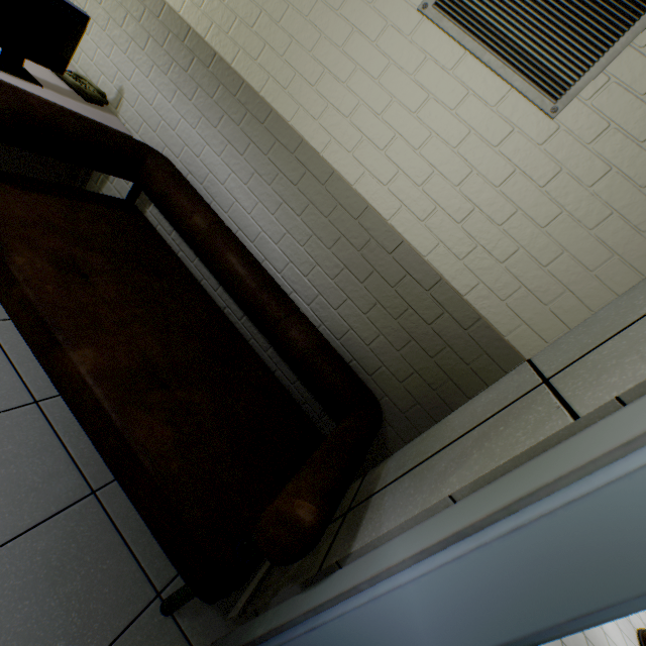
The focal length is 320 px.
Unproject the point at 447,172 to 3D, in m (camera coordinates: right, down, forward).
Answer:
(0.55, -0.67, 1.43)

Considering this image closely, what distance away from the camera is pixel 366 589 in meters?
0.88

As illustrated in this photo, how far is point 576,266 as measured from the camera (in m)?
1.29

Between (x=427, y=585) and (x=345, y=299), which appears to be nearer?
(x=427, y=585)

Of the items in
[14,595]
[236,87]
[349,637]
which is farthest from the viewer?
[236,87]

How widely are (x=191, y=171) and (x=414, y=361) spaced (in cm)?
172

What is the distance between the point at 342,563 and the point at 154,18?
298cm

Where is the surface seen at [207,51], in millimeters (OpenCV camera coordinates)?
(-652, -1530, 1823)

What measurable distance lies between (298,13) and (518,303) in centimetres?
175

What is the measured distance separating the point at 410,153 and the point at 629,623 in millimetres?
6995

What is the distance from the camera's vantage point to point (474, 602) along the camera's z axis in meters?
0.73

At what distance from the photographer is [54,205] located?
5.37 ft

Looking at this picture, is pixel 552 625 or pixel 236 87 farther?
pixel 236 87

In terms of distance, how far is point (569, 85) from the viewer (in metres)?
1.22

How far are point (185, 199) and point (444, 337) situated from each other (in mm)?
1611

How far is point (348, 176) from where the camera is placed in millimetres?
1602

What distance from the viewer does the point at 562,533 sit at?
642 millimetres

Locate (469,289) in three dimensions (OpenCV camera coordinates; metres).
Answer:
(0.66, -0.15, 1.45)

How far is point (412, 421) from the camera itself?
1.63m

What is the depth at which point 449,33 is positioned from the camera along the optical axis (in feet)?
4.44

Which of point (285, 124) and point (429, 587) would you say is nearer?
point (429, 587)

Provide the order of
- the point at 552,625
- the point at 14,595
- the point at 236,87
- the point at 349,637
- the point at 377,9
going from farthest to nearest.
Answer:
the point at 236,87, the point at 377,9, the point at 14,595, the point at 349,637, the point at 552,625

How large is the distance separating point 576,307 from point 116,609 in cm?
213
